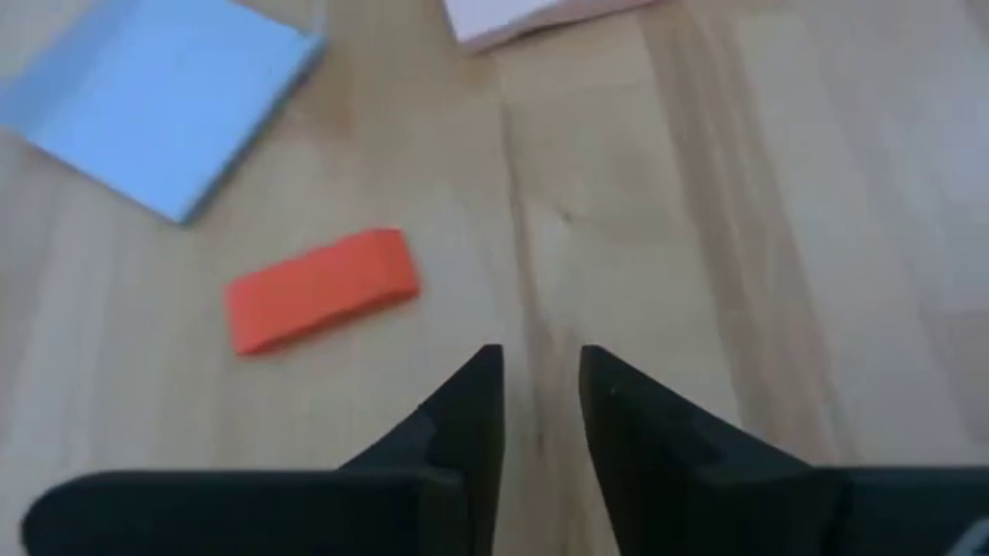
Along the approach vector, what's the offset from the TCP to the orange-red eraser? -> About 2.5cm
Compute the distance along the gripper's forward axis from the finger tips to the blue notepad. -> About 7.8cm
Based on the hand-eye camera, up or down to aim at the orange-red eraser? -> Up
